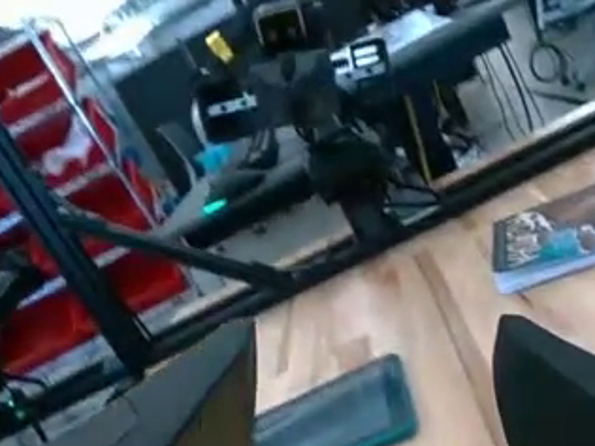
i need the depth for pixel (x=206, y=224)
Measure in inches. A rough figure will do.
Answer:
46 inches
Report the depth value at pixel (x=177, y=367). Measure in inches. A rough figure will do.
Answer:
3 inches
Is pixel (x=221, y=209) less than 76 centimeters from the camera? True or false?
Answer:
false
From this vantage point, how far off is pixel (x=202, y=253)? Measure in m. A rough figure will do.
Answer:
0.78 meters
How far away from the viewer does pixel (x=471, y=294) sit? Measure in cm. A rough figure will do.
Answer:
56 centimeters
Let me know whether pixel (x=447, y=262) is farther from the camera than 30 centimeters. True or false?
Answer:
true
